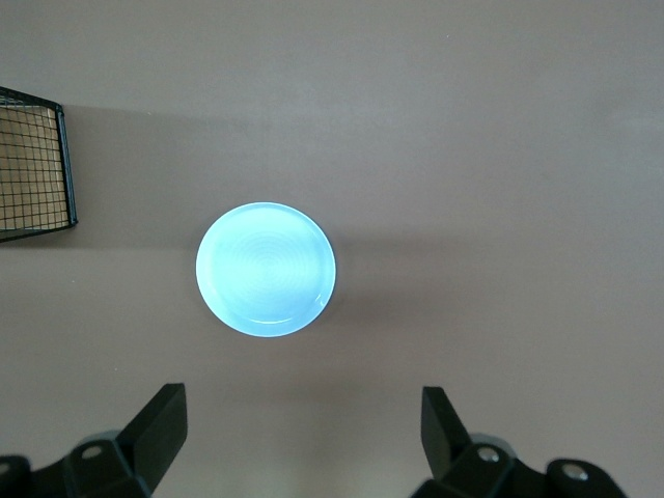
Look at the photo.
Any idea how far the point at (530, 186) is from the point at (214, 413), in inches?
21.8 inches
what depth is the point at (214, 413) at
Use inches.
23.3 inches
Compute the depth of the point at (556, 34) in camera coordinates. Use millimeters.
502 millimeters
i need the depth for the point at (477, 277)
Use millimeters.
560 millimeters
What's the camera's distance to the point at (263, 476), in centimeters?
61.3 centimeters
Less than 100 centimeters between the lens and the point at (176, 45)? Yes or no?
yes
